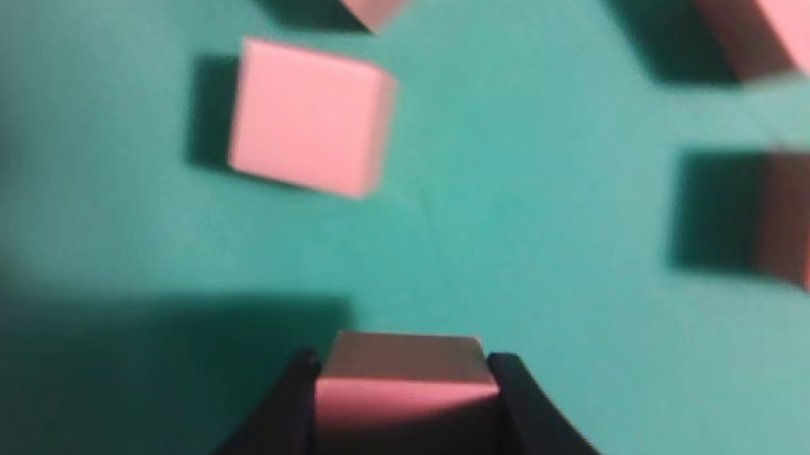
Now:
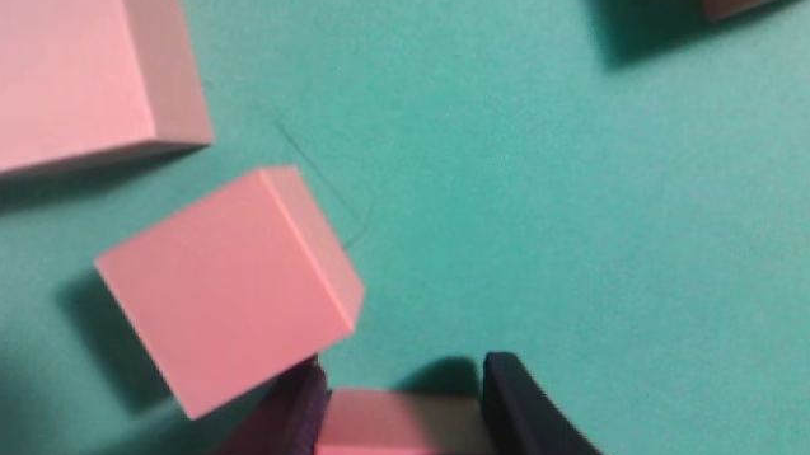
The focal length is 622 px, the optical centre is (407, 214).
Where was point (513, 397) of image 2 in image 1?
on the gripper
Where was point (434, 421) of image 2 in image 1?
moved
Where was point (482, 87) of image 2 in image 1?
[573, 236]
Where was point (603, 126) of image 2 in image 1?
[645, 300]
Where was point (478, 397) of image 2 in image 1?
on the gripper
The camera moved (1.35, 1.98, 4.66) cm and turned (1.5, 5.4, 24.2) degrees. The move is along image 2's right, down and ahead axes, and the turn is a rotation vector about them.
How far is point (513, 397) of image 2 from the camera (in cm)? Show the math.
In image 1: it moves with the camera, so can't triangulate
Depth by eye ≈ 9.7 cm
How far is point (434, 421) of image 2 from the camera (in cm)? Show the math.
In image 1: it moved, so can't triangulate
Depth by eye ≈ 11.3 cm
